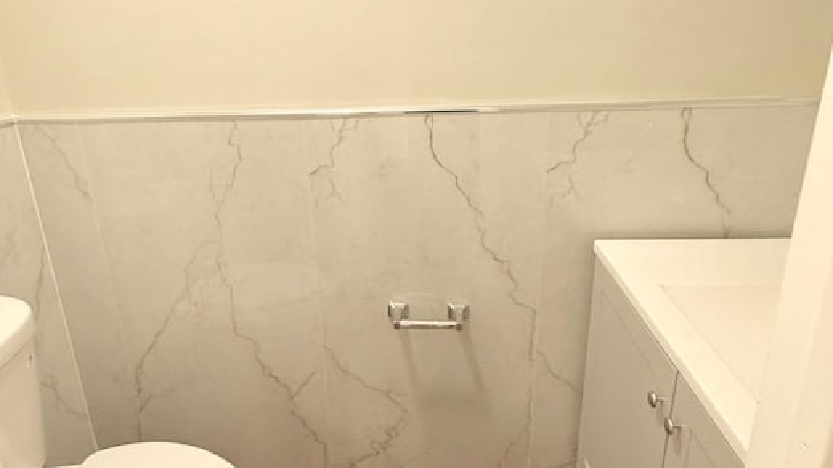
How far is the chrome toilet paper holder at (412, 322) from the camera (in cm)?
148.4
